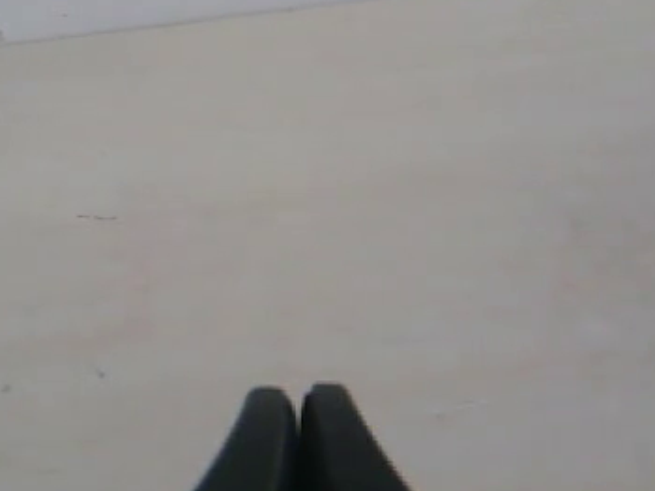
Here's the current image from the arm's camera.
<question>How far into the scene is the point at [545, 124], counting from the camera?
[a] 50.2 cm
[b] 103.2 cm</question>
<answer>a</answer>
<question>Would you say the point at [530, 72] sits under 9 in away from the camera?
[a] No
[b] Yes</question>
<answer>a</answer>
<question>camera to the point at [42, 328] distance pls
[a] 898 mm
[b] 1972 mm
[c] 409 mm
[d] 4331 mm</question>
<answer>c</answer>
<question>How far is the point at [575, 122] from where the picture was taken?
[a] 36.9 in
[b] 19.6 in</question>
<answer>b</answer>
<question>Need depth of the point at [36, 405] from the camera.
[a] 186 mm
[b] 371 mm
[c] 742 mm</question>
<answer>b</answer>
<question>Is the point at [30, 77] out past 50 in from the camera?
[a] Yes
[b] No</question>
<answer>b</answer>
